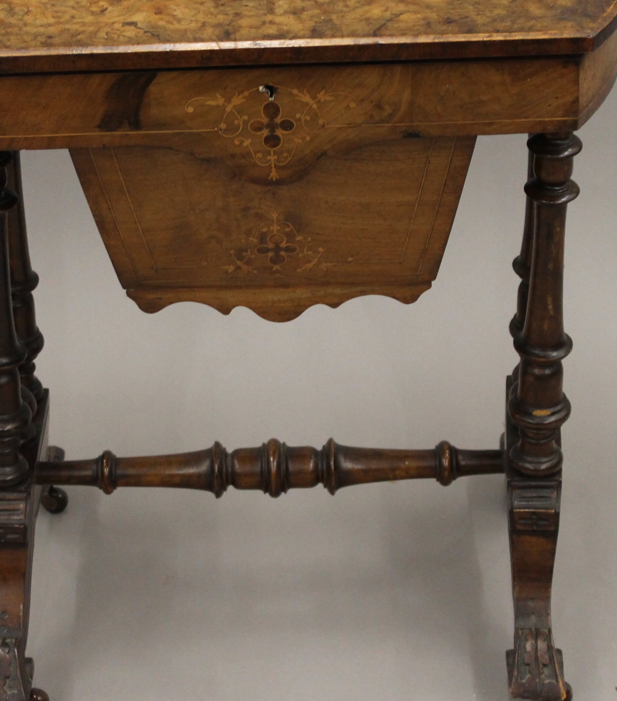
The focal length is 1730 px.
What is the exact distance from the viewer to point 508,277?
4.06 meters

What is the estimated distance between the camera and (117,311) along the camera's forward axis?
4.04m

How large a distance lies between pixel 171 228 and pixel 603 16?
871 mm

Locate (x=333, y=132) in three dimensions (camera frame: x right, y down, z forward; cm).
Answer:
(4, -34, 268)

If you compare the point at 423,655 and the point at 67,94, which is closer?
the point at 67,94

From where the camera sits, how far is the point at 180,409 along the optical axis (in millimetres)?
3853

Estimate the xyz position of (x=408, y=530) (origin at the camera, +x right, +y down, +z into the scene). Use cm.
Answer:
(20, 37, 356)

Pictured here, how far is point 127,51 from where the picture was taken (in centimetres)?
256

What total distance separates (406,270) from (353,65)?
0.66 metres

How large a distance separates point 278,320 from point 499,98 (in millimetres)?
720

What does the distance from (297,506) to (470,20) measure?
1.35m

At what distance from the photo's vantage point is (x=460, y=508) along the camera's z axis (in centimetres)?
362

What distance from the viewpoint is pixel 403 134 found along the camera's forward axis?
105 inches

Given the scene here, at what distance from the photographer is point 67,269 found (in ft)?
13.4

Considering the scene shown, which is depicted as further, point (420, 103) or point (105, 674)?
point (105, 674)

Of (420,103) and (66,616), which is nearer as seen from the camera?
(420,103)

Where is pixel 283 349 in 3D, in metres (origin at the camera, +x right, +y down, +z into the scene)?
(-0.06, 0.00, 4.00)

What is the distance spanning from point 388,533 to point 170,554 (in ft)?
1.47

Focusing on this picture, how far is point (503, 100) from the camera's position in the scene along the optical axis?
2.65 m

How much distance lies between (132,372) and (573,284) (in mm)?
1042

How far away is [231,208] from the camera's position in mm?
3035
